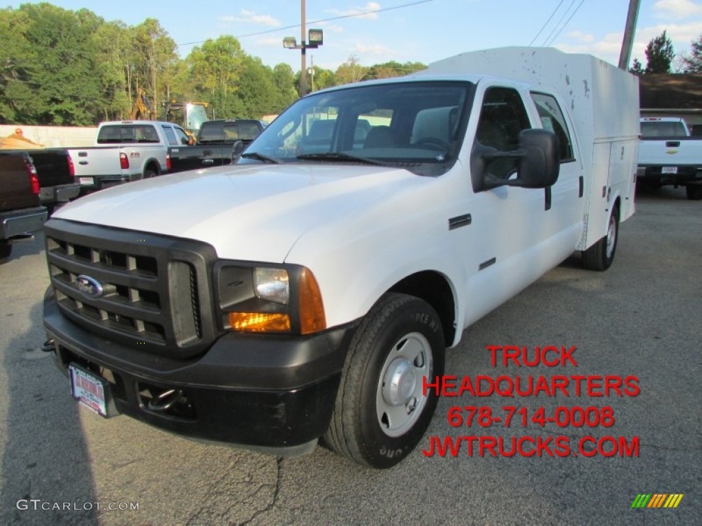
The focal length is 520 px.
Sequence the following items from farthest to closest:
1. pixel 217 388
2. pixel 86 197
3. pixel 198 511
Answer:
pixel 86 197, pixel 198 511, pixel 217 388

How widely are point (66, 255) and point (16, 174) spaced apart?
4.54 m

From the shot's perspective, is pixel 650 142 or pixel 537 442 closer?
pixel 537 442

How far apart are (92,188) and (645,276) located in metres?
9.86

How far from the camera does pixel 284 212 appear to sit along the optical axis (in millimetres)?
2105

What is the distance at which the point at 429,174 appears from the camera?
2.73 m

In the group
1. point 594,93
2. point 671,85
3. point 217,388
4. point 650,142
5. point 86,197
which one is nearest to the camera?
point 217,388

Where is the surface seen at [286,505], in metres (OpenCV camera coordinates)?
(-0.28, 1.07, 2.29)

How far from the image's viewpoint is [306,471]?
8.28 feet

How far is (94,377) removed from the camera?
2223 millimetres

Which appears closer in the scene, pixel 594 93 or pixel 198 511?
pixel 198 511

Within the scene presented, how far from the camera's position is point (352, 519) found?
7.24ft

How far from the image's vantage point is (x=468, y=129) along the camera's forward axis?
2.96 m

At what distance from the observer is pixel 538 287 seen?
5.45 meters

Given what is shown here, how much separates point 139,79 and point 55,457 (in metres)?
72.9

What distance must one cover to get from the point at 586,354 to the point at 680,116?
2872 centimetres

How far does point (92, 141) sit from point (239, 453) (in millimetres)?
37170

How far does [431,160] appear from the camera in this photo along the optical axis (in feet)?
9.48

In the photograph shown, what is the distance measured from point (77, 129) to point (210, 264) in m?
41.4

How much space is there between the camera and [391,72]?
7175 centimetres

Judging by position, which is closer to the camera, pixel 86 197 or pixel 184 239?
pixel 184 239

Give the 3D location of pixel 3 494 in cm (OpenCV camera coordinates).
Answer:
(-159, 106, 238)

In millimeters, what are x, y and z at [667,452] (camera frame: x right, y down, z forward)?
(1591, 953, 2623)
